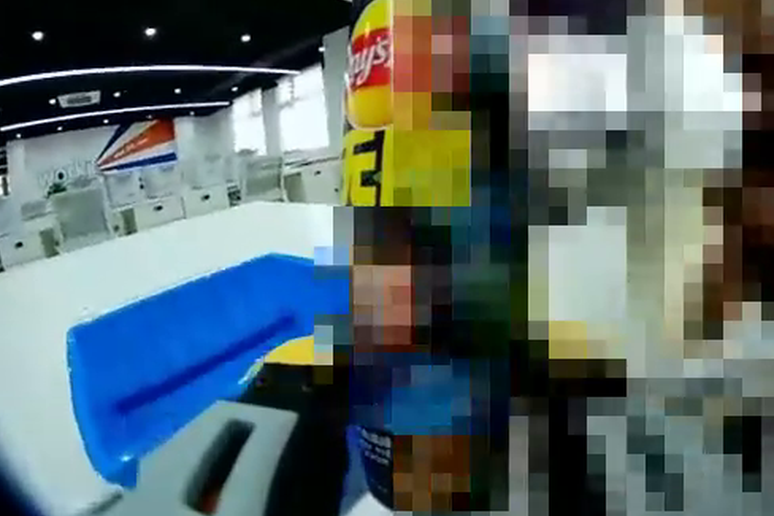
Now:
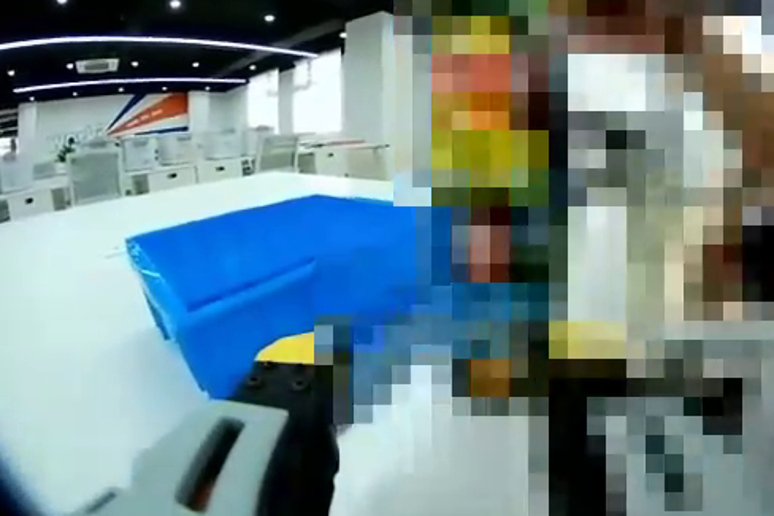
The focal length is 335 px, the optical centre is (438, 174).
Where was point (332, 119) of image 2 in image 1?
[319, 134]
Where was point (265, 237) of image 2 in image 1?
[218, 311]
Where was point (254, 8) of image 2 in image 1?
[229, 29]
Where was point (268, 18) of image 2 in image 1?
[245, 38]
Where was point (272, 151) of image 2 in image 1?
[257, 174]
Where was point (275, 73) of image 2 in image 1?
[257, 93]
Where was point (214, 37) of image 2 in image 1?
[193, 61]
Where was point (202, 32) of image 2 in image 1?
[180, 57]
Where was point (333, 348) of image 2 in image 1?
on the gripper
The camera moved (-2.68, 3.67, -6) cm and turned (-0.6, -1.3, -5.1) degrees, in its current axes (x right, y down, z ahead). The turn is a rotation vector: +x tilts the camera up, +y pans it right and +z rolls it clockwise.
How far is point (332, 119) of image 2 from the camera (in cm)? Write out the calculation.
Same point in image 1: (319, 134)
Lens distortion: small
Without the rotation = (319, 134) rotated by (0.6, 1.3, 5.1) degrees = (331, 121)
Disparity in y = 121 − 119 = 2 px, too small to triangulate
Estimated depth ≈ 493.0 cm
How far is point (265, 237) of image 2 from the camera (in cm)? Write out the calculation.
Same point in image 1: (218, 311)
Lens distortion: too large to triangulate
Estimated depth ≈ 29.0 cm
